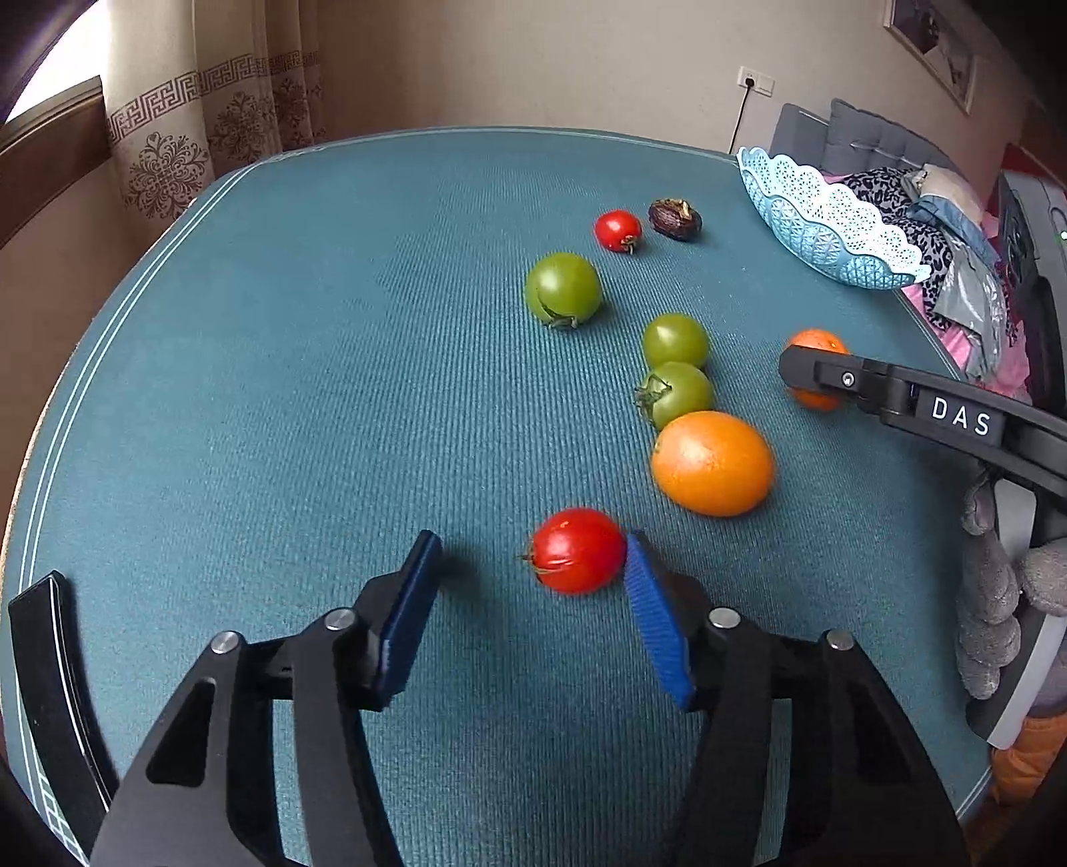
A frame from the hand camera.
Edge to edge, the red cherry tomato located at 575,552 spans 2.8 centimetres.
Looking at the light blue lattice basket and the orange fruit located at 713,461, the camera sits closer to the orange fruit.
